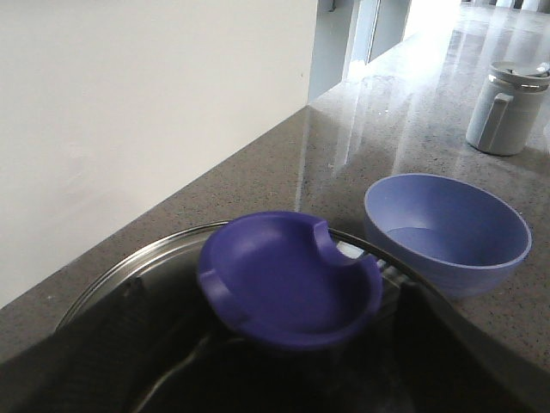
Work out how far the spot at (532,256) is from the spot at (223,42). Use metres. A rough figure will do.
0.42 meters
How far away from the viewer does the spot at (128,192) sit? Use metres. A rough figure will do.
0.43 meters
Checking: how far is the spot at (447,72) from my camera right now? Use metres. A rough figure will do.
1.01 meters
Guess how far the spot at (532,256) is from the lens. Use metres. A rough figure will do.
0.46 meters
